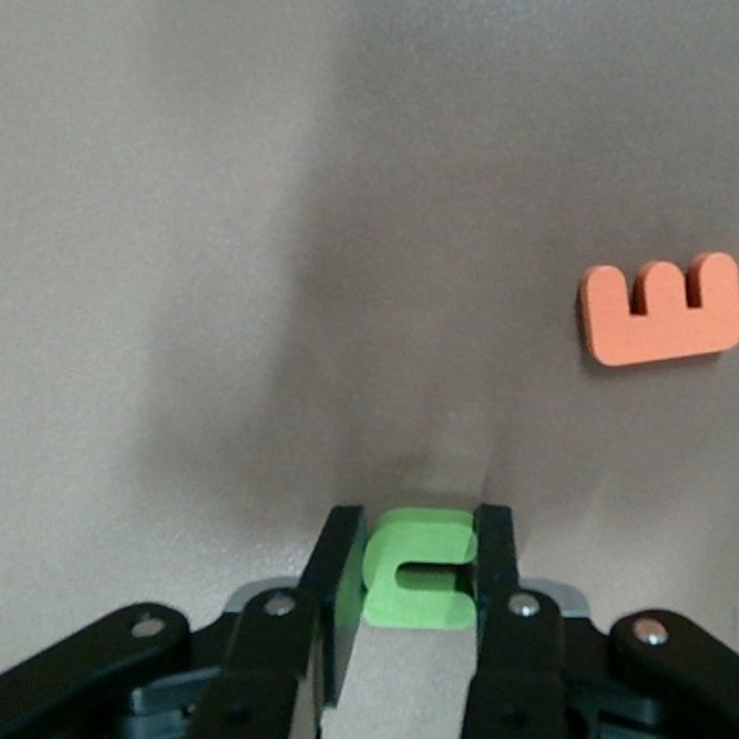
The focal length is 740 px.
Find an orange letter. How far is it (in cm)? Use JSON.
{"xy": [664, 309], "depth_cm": 15.1}
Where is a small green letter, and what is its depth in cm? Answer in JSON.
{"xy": [410, 540], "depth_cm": 15.3}
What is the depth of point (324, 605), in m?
0.12
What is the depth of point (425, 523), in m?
0.15
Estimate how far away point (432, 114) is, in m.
0.15
